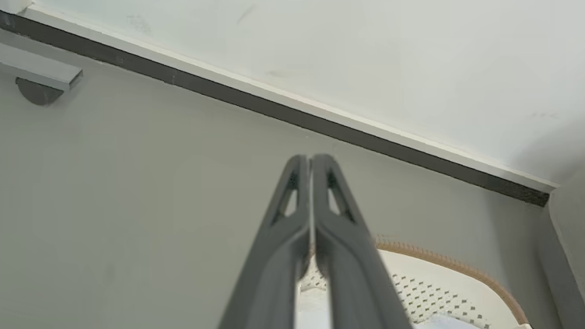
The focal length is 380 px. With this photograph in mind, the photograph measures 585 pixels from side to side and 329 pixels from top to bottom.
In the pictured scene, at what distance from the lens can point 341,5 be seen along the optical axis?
0.59 meters

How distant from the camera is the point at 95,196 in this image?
0.56 meters

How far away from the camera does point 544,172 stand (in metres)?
0.79

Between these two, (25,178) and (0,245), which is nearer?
(0,245)

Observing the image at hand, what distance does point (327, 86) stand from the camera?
2.325 feet

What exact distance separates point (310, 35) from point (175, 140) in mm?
296

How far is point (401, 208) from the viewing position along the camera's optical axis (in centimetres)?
72.1

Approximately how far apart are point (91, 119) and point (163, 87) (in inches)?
5.93

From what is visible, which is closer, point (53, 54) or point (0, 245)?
point (0, 245)

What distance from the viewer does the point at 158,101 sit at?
0.71m

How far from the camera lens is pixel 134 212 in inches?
22.05

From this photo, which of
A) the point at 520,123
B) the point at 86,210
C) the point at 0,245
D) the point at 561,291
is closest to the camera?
the point at 0,245

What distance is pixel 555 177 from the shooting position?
0.80 metres

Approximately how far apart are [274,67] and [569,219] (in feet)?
1.88

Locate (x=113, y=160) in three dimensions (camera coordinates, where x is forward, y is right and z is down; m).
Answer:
(0.602, -0.282, -0.007)

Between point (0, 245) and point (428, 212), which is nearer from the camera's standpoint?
point (0, 245)

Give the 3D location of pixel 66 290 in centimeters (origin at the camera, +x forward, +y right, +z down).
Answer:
(47.1, -27.3, 15.2)

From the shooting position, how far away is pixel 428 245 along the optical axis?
2.240 feet

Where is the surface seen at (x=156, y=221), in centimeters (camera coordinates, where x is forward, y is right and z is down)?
(56.1, -19.6, 8.2)

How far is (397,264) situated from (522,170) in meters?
0.49

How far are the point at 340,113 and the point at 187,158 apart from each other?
0.989 ft

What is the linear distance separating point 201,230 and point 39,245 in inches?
8.12

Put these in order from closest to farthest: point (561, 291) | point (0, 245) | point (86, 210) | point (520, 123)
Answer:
point (0, 245), point (86, 210), point (561, 291), point (520, 123)
